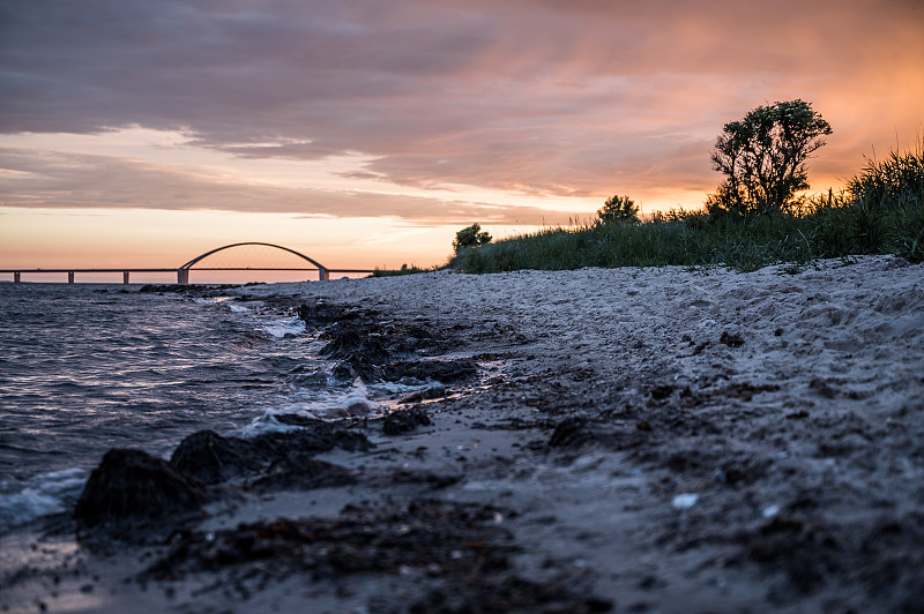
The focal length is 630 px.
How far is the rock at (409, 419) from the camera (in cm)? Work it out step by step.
Edge pixels: (382, 430), (428, 416)
True size: about 37.3 cm
Apparent size = sqrt((428 - 382)^2 + (430 - 416)^2) = 48 px
Depth = focal length * true size / apparent size = 630 * 37.3 / 48 = 489.6 cm
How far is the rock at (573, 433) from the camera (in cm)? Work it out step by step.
Edge pixels: (548, 443), (593, 435)
True size: about 28.3 cm
Apparent size = sqrt((593 - 548)^2 + (443 - 435)^2) = 46 px
Depth = focal length * true size / apparent size = 630 * 28.3 / 46 = 387.6 cm
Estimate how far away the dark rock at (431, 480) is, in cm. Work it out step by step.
Edge pixels: (392, 474), (456, 483)
True size: about 36.4 cm
Apparent size = sqrt((456 - 392)^2 + (483 - 474)^2) = 65 px
Depth = focal length * true size / apparent size = 630 * 36.4 / 65 = 352.8 cm
